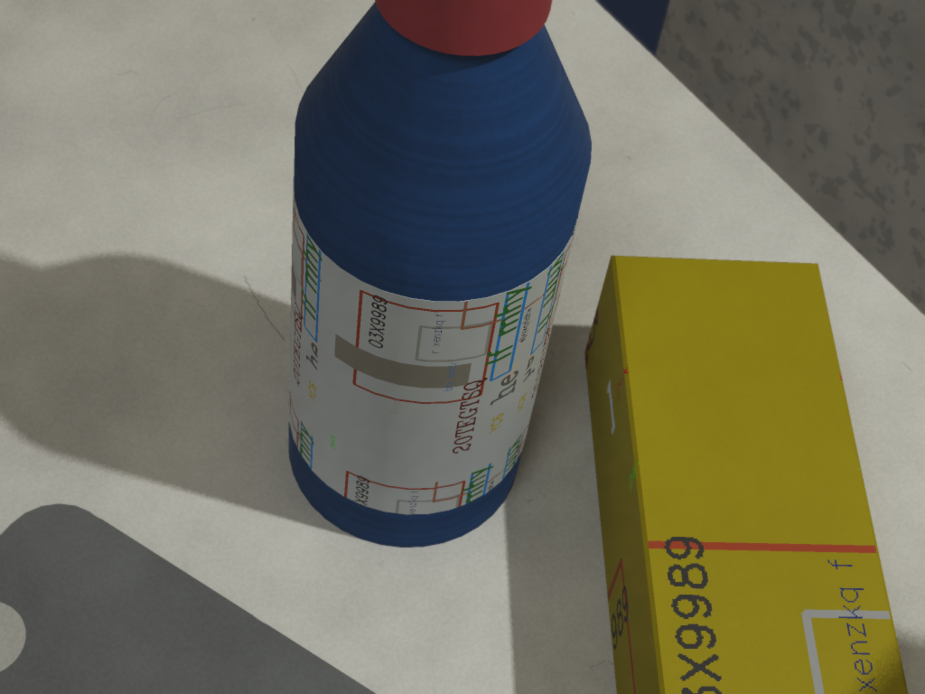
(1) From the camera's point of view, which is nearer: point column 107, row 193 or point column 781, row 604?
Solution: point column 781, row 604
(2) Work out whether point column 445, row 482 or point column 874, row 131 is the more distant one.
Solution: point column 874, row 131
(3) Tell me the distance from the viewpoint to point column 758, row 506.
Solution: 33.2 cm
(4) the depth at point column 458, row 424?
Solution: 32.5 cm
